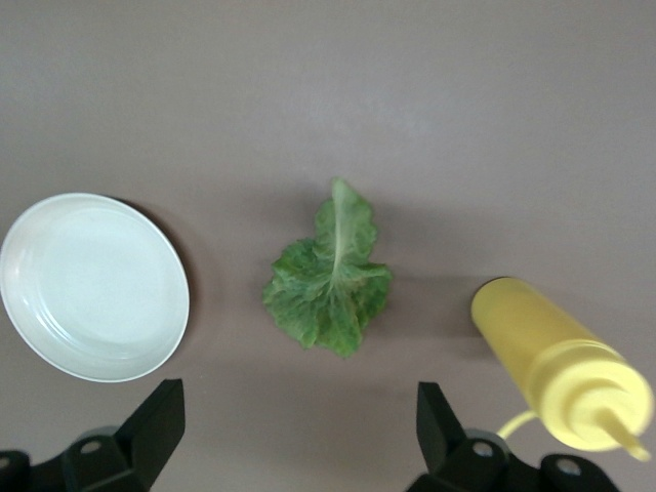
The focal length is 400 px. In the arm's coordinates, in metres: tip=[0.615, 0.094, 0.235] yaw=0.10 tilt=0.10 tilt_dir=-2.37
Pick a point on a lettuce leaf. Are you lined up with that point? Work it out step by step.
Lettuce leaf: pixel (324, 292)
Where the gripper would land: (334, 270)
Offset right in the picture ≈ -0.011 m
Offset up in the picture ≈ -0.024 m
Picture right, in the arm's axes = (cos(yaw), sin(yaw)) = (cos(0.10), sin(0.10)) = (0.995, 0.100)
Picture up, in the arm's axes = (-sin(yaw), cos(yaw)) = (-0.100, 0.995)
Move = offset right × picture right + offset up × picture up = -0.011 × (0.995, 0.100) + (-0.024) × (-0.100, 0.995) = (-0.009, -0.025) m
New position = tip + move = (0.615, 0.094) + (-0.009, -0.025) = (0.606, 0.069) m
Distance to move = √((-0.009)² + (-0.025)²) = 0.027 m
Lined up (within 0.02 m)? 0.027 ≥ 0.02, so no
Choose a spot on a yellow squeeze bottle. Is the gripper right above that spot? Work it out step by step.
Yellow squeeze bottle: pixel (588, 397)
Where the gripper would land: (334, 270)
Offset right in the picture ≈ 0.153 m
Offset up in the picture ≈ -0.037 m
Picture right, in the arm's axes = (cos(yaw), sin(yaw)) = (cos(0.10), sin(0.10)) = (0.995, 0.100)
Picture up, in the arm's axes = (-sin(yaw), cos(yaw)) = (-0.100, 0.995)
Move = offset right × picture right + offset up × picture up = 0.153 × (0.995, 0.100) + (-0.037) × (-0.100, 0.995) = (0.156, -0.022) m
New position = tip + move = (0.615, 0.094) + (0.156, -0.022) = (0.771, 0.072) m
Distance to move = √(0.156² + (-0.022)²) = 0.158 m
Lined up (within 0.02 m)? 0.158 ≥ 0.02, so no
